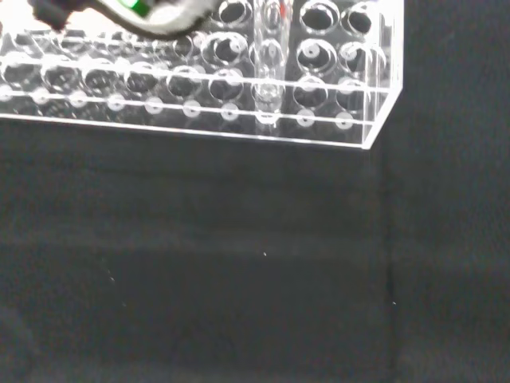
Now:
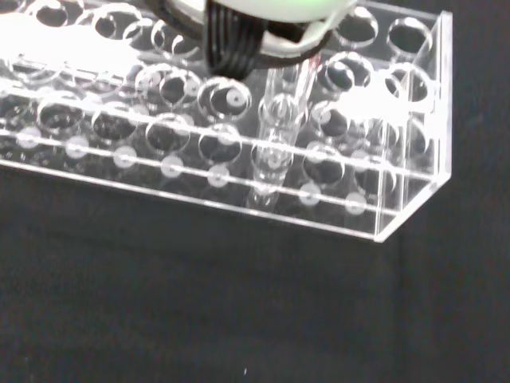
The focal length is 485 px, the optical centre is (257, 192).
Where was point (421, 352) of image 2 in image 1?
[405, 231]
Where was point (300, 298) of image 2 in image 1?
[305, 200]
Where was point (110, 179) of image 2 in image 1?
[145, 124]
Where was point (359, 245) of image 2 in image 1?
[351, 154]
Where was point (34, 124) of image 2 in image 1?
[79, 88]
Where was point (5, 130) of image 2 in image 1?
[59, 94]
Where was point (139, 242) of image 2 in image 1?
[174, 170]
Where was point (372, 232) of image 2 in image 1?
[360, 142]
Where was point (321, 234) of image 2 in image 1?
[318, 149]
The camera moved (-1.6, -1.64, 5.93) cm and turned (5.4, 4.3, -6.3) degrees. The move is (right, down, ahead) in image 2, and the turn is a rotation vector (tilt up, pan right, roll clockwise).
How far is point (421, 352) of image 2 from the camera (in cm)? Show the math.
Match in image 1: (405, 231)
Lens distortion: small
With the camera's turn undone = (405, 231) rotated by (-5.4, -4.3, 6.3) degrees = (360, 290)
Disparity in y = 290 − 352 = -62 px
Pixels from centre = 290 − 192 = 98 px
Depth = (focal length × move down − pixels from centre × move ahead) / disparity = (485 × (-1.64) − 98 × 5.93) / (-62) = (-795.4 − 581.14) / (-62) = -1376.54 / (-62) = 22.2 cm
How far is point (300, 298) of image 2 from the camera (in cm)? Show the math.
Match in image 1: (305, 200)
Lens distortion: small
With the camera's turn undone = (305, 200) rotated by (-5.4, -4.3, 6.3) degrees = (265, 249)
Disparity in y = 249 − 298 = -49 px
Pixels from centre = 249 − 192 = 57 px
Depth = (focal length × move down − pixels from centre × move ahead) / disparity = (485 × (-1.64) − 57 × 5.93) / (-49) = (-795.4 − 338.01) / (-49) = -1133.41 / (-49) = 23.1 cm
